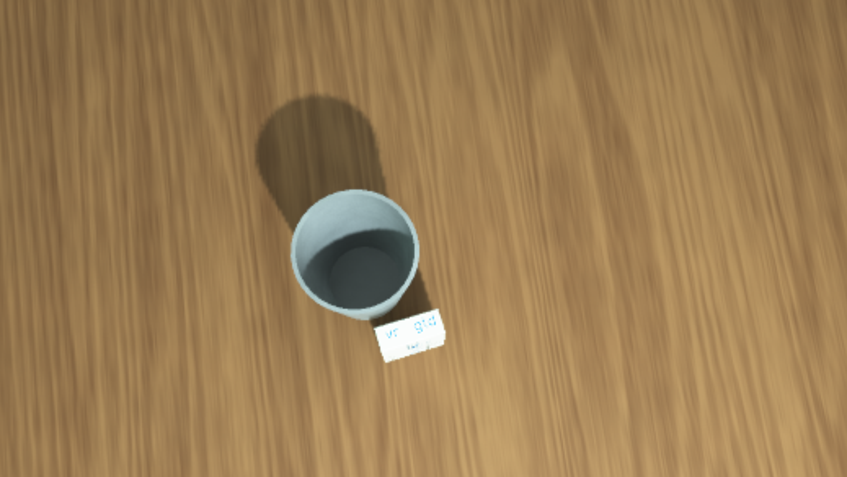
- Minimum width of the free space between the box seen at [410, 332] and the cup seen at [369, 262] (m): 0.009 m
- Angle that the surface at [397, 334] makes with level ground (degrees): 0 deg
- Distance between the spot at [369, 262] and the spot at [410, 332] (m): 0.090 m
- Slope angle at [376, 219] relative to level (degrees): 83 deg
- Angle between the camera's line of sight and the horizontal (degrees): 76 deg
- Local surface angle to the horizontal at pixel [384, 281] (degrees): 0 deg
